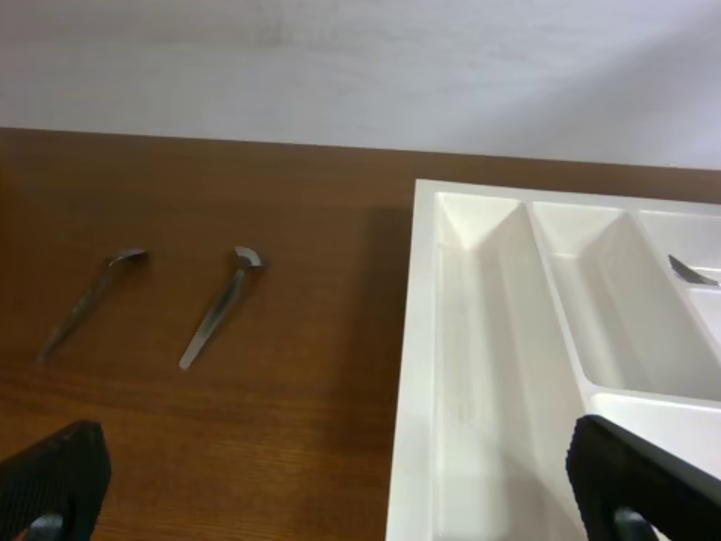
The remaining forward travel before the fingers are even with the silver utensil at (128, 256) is 12 inches.
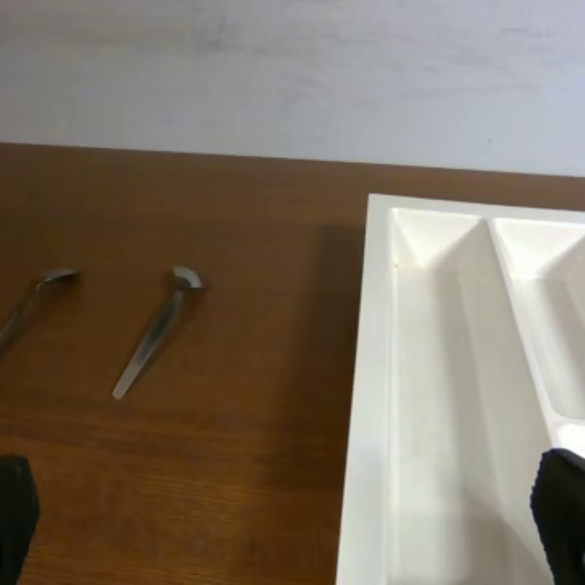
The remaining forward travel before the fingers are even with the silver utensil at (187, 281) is 12 inches.
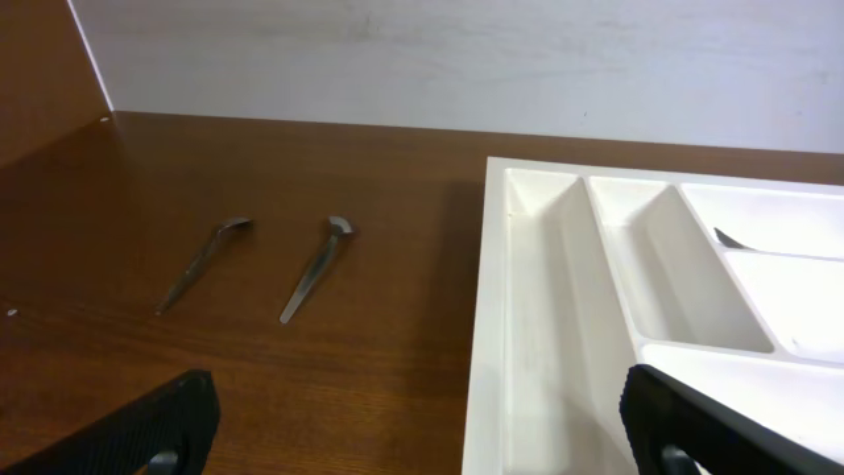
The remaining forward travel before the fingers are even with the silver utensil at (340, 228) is 12 inches.
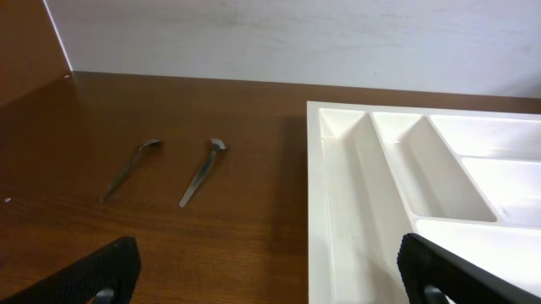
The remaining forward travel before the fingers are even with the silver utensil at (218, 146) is 12 inches.
